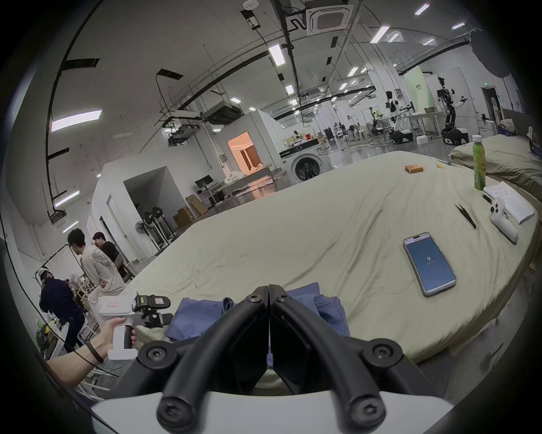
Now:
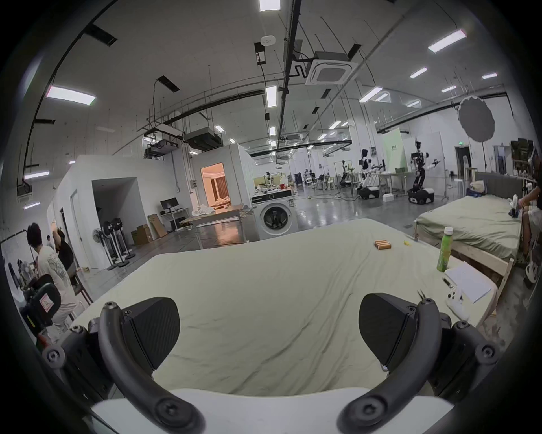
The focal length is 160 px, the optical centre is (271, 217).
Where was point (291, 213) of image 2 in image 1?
[322, 162]
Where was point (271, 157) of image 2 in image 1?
[296, 117]
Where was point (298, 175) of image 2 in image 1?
[328, 130]
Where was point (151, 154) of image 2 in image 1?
[175, 142]
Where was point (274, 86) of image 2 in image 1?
[277, 45]
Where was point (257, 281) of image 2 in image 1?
[284, 216]
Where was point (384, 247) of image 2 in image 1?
[416, 171]
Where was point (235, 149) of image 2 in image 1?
[257, 115]
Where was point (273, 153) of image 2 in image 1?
[298, 112]
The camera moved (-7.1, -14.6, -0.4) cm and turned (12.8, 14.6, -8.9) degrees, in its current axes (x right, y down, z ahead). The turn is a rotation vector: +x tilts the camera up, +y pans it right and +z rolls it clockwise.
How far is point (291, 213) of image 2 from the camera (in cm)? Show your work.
Match in image 1: (322, 162)
Lens distortion: small
With the camera's turn undone = (322, 162) rotated by (-12.8, -14.6, 8.9) degrees = (283, 206)
Disparity in x = 283 − 291 = -8 px, too small to triangulate
Depth by eye ≈ 232.3 cm
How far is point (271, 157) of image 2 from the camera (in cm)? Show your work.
Match in image 1: (296, 117)
Lens distortion: too large to triangulate
Depth by eye ≈ 843.0 cm
